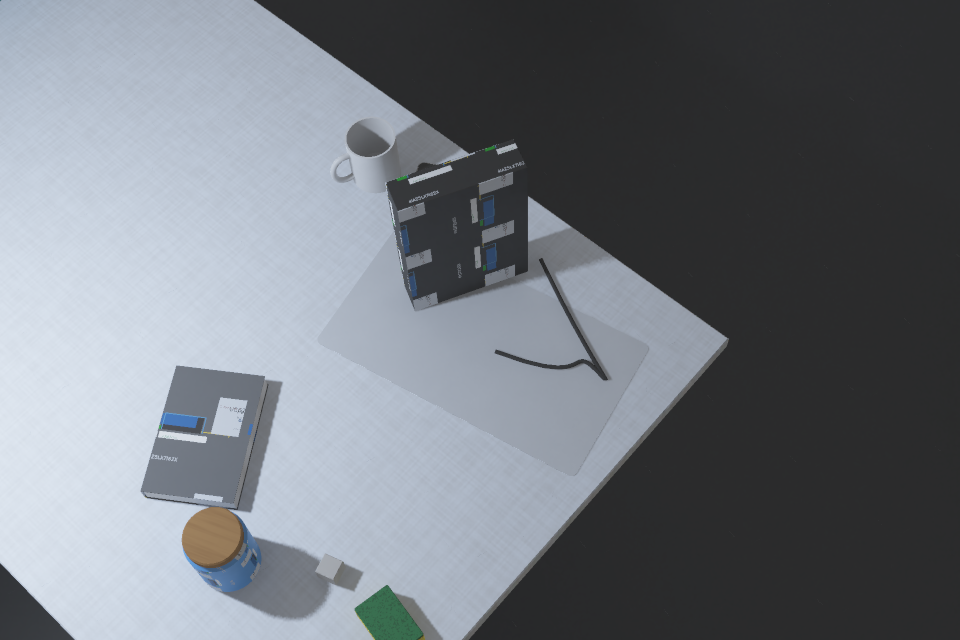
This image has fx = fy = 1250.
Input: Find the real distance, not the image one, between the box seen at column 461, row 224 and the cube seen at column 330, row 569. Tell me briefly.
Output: Estimated: 0.51 m.
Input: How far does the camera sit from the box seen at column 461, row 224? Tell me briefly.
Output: 1.78 m from the camera.
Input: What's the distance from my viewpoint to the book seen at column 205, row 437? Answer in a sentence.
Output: I'd estimate 1.83 m.
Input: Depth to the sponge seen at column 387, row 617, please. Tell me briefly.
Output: 1.69 m, roughly.
